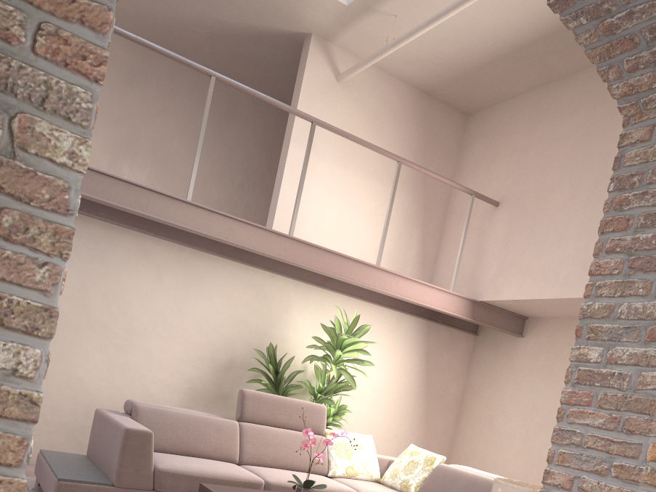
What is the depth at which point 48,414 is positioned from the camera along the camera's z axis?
5159mm

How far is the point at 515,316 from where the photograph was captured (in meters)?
6.71

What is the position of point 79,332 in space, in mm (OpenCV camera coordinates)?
(-2012, 688, 5355)

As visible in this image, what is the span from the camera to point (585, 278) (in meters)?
5.44

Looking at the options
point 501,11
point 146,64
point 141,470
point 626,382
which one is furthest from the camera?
point 146,64

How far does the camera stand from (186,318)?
228 inches

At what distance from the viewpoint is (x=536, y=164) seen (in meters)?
6.41

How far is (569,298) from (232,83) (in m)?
3.16

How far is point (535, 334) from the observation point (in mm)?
6592

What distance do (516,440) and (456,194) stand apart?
2.69 meters

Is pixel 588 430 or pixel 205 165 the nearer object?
pixel 588 430

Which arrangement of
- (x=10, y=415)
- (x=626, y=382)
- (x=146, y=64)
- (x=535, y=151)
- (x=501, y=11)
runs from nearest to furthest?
(x=10, y=415)
(x=626, y=382)
(x=501, y=11)
(x=535, y=151)
(x=146, y=64)

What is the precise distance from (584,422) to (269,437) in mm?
3153

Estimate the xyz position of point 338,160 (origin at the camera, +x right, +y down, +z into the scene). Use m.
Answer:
(0.10, -0.79, 6.79)

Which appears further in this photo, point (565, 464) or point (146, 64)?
point (146, 64)

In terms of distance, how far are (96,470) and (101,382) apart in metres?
1.35

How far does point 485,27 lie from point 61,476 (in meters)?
4.81

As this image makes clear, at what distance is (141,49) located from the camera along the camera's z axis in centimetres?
775

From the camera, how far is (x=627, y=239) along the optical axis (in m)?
2.36

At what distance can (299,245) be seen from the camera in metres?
5.60

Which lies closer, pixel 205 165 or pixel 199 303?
pixel 199 303

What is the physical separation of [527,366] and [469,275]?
1090 millimetres

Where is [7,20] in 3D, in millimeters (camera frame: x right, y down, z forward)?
(-529, -357, 1229)
